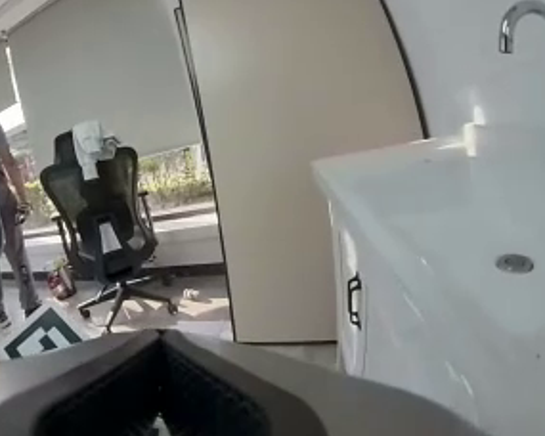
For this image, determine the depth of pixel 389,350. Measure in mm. Depth: 449 mm.
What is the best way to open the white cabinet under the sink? Pull it by its handle
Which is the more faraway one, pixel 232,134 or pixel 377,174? Looks like pixel 232,134.
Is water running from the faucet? No, no water is coming out of the faucet.
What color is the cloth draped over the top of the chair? White
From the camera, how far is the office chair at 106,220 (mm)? 1337 mm or so.
